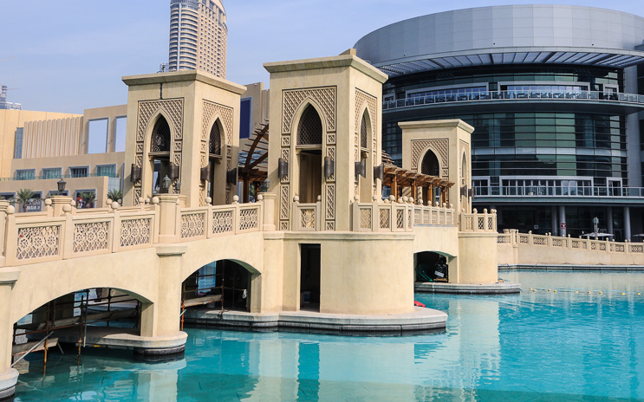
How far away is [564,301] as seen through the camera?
26.9m

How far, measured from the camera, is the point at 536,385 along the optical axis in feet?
43.8

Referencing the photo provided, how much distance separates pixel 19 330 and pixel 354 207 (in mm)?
9238

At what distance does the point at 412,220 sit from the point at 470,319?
481 centimetres

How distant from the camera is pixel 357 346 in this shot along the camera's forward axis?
17.1 meters

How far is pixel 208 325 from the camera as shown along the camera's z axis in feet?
65.0

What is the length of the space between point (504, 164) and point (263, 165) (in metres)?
32.0

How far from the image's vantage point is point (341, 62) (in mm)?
19012

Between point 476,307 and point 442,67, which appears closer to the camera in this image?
point 476,307

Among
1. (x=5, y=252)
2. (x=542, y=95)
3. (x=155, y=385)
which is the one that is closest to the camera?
(x=5, y=252)

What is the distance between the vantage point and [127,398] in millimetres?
12459

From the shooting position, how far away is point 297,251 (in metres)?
19.6

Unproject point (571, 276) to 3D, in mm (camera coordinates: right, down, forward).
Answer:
(14977, 4556, 38169)

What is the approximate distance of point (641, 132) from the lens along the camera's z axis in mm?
56343

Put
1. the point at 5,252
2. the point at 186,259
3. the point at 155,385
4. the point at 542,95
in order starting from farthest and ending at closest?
the point at 542,95 → the point at 186,259 → the point at 155,385 → the point at 5,252

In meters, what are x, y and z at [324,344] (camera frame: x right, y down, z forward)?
(0.08, 3.81, 17.45)

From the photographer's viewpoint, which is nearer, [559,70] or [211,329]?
[211,329]

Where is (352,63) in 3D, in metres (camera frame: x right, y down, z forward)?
(0.90, -4.09, 19.07)

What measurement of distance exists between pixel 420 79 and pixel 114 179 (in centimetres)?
3742

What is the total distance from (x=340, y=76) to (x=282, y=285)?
6515 mm

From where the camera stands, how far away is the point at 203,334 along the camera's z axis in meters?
18.9

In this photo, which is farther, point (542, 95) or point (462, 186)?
point (542, 95)

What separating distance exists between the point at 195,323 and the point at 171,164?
5.07 meters
